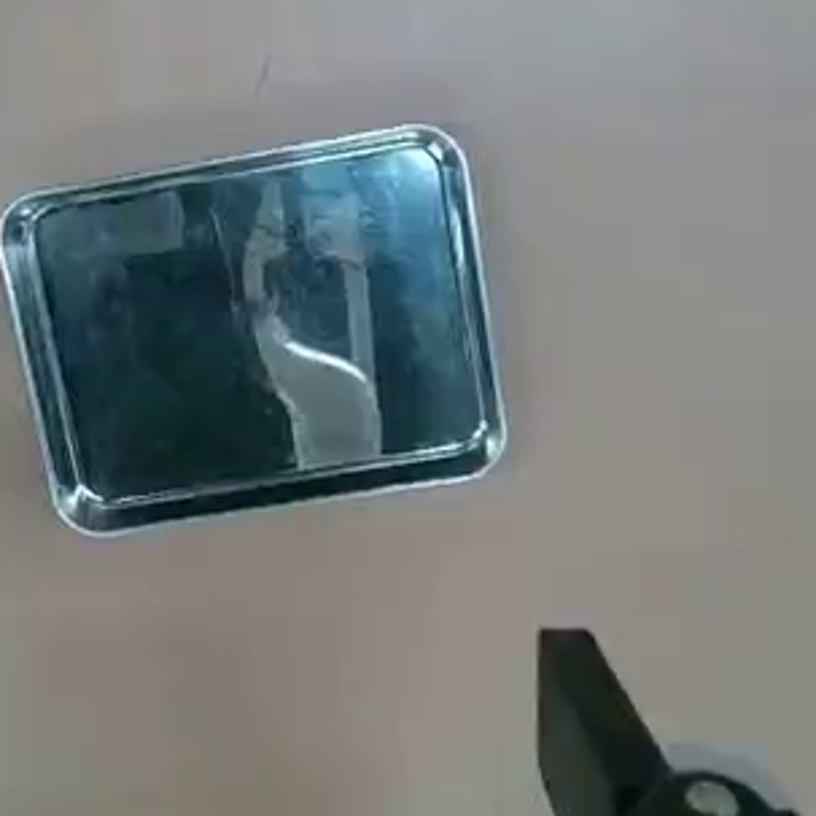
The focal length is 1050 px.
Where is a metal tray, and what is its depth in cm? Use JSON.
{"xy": [254, 329], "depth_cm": 59.8}
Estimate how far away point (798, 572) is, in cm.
61.3
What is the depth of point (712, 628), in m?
0.621
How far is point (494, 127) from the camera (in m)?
0.583
